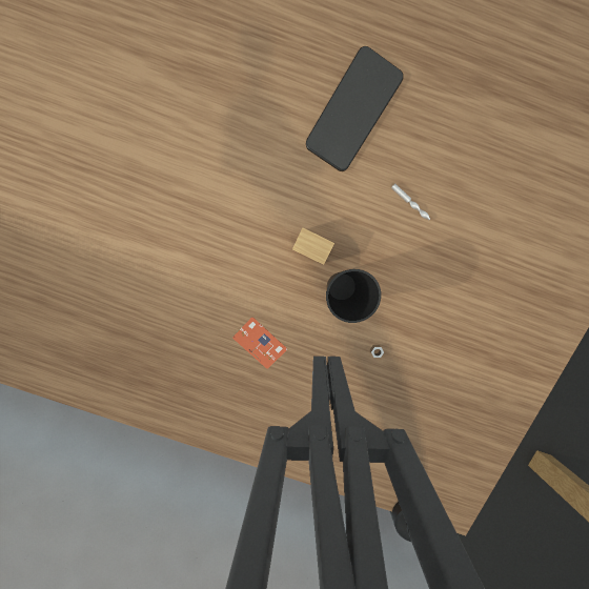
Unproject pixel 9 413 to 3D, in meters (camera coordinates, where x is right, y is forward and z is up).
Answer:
(-0.627, 0.527, -0.263)

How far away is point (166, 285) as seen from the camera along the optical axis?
0.416 metres

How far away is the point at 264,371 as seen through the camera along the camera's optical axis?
43.7 centimetres

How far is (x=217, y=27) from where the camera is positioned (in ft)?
1.147

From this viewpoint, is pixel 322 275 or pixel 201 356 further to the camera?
pixel 201 356

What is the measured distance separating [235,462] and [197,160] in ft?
2.198

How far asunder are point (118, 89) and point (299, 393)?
576mm

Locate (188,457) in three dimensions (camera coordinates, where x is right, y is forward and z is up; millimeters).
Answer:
(-252, 571, -388)

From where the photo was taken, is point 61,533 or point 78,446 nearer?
point 61,533

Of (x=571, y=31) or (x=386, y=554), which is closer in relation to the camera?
(x=571, y=31)

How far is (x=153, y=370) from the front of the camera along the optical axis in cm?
44.3

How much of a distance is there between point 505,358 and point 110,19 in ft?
2.706

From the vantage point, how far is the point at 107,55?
360mm

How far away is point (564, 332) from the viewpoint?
409mm

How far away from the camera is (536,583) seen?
1.532m

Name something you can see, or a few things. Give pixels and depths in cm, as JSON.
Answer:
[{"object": "card", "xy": [260, 343], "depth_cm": 42.7}, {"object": "cup", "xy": [352, 296], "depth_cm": 40.0}, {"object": "block", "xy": [312, 246], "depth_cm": 35.9}, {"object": "phone", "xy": [353, 108], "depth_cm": 35.5}, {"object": "nut", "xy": [379, 353], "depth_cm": 42.0}]

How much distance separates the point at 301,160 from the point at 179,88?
0.698ft

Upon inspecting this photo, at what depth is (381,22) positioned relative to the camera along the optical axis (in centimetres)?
34.3
